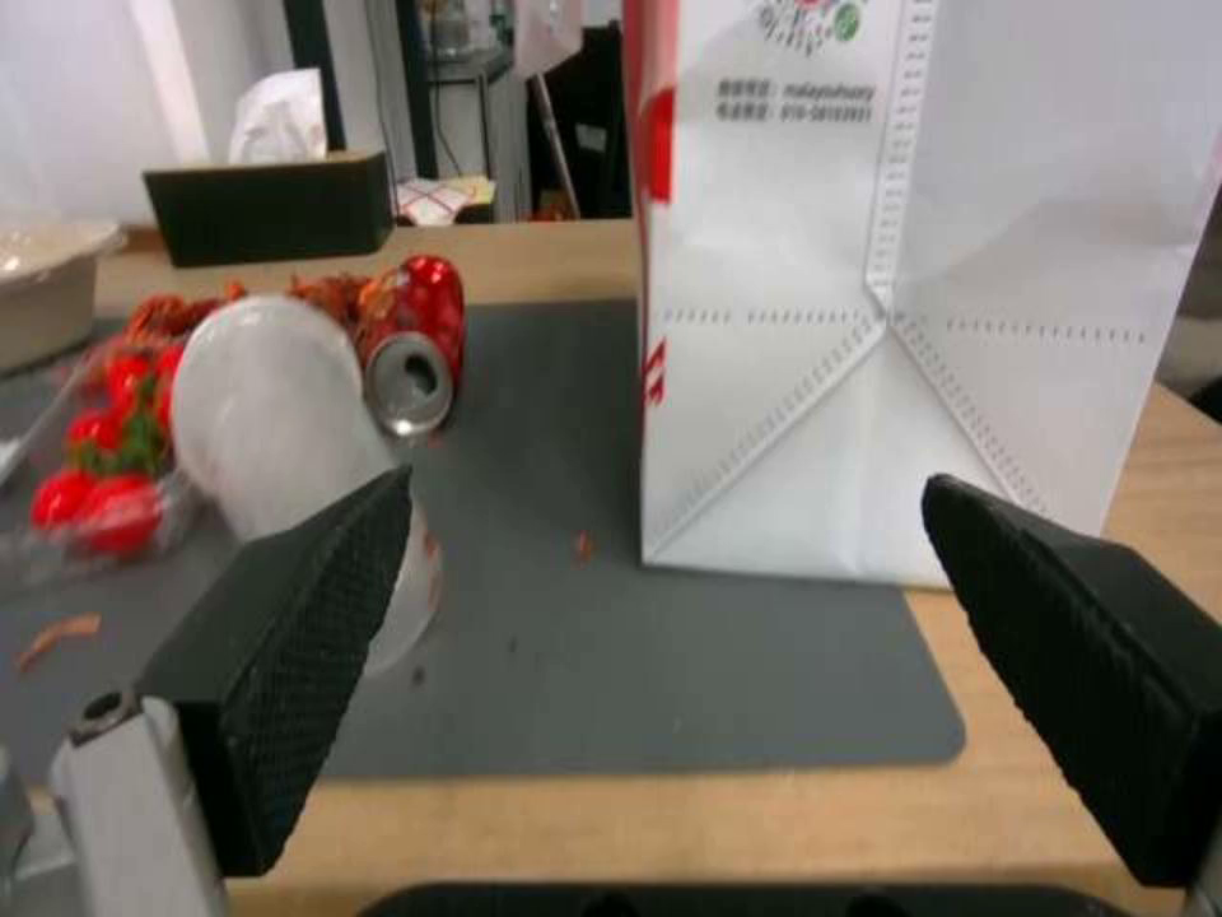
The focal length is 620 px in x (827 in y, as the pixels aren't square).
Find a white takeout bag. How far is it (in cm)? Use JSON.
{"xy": [915, 317], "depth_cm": 24.5}
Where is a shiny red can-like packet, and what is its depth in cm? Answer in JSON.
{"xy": [415, 334], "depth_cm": 40.7}
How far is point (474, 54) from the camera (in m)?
1.841
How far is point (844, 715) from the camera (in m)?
0.238
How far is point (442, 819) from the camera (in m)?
0.214
